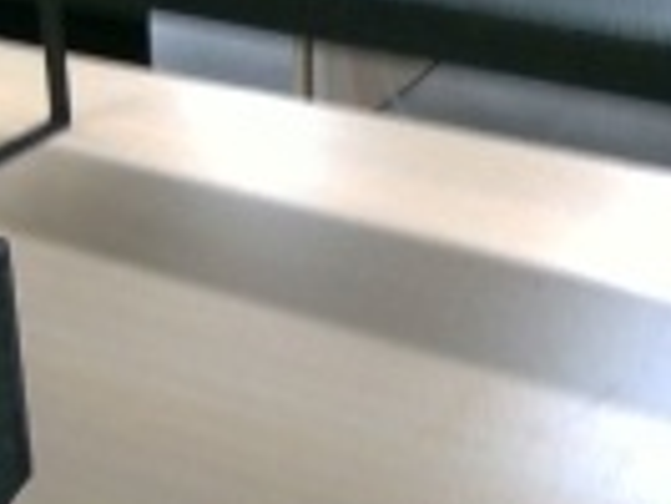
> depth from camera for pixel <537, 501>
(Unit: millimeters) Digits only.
289
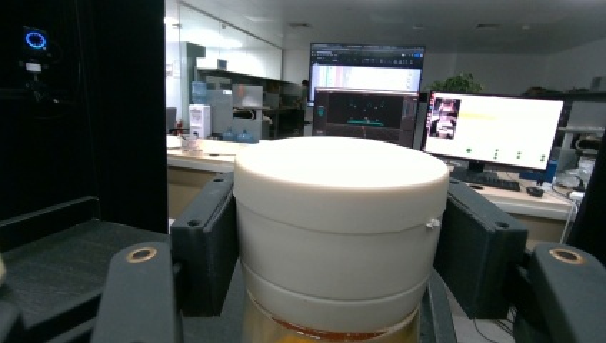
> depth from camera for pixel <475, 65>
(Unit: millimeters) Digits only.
5414
